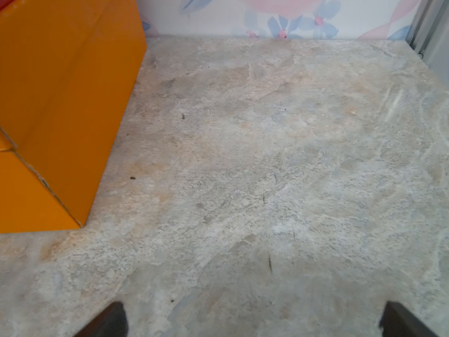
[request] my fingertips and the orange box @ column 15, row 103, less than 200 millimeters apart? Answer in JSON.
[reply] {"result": true}
